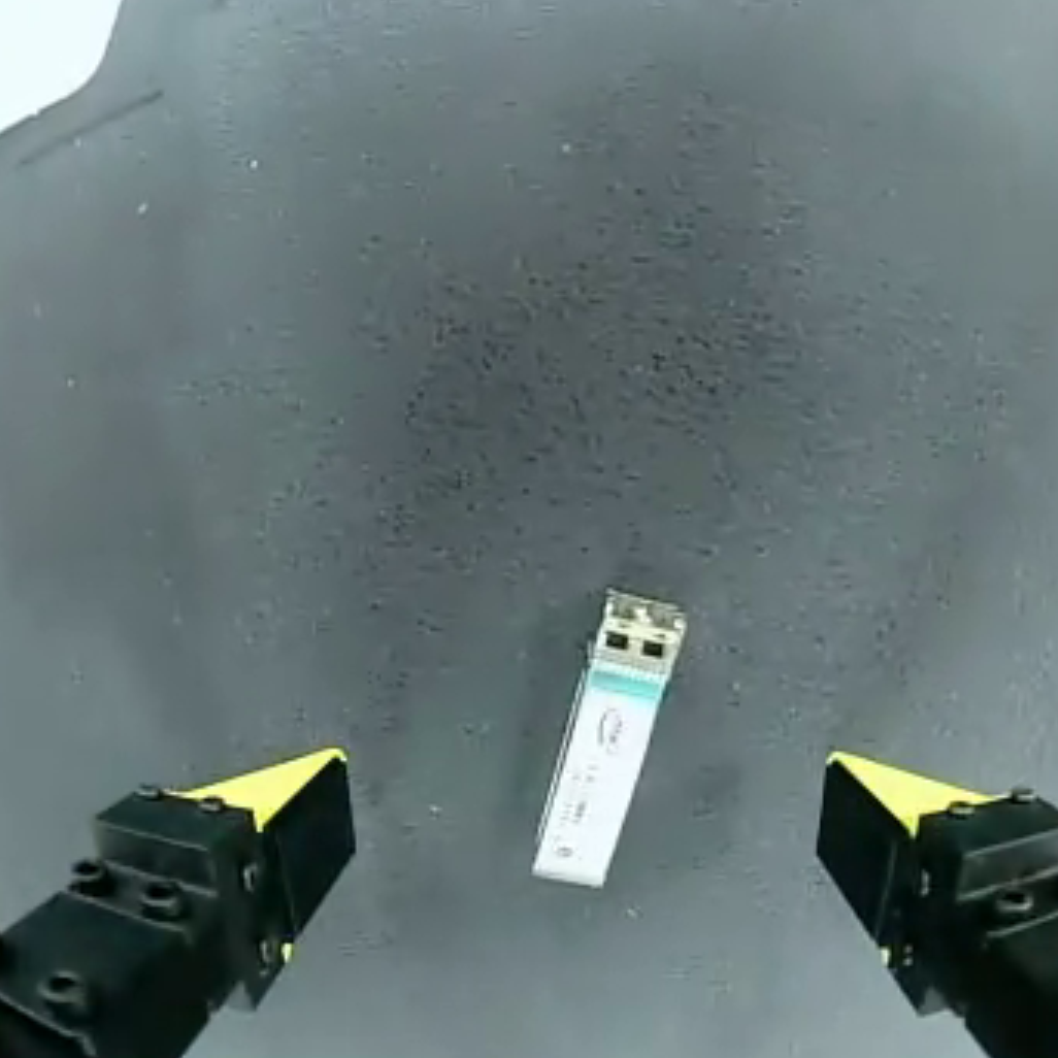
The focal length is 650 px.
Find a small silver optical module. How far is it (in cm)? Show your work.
Position in the image: (638, 635)
Opposite edges: (566, 728), (646, 754)
Apparent size = √((646 − 566)² + (754 − 728)²) = 84 px
True size ≈ 1.4 cm
Depth = focal length × true size ÷ apparent size = 650 × 1.4 ÷ 84 = 10.8 cm
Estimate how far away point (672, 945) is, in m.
0.111
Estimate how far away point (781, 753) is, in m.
0.110
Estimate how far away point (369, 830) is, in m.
0.109
